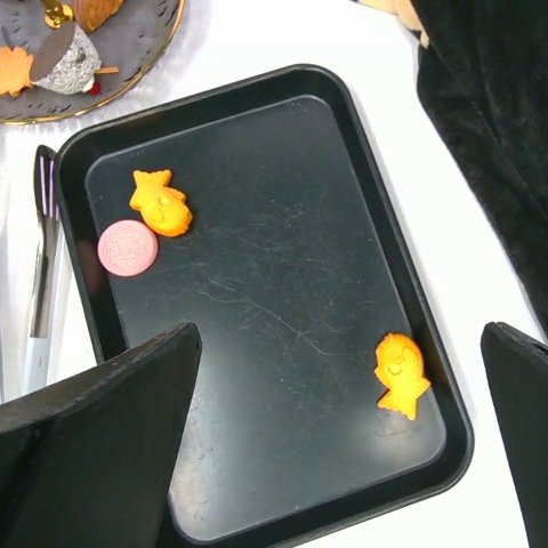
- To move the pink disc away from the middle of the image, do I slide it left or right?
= left
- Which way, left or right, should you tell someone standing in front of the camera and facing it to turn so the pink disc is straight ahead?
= right
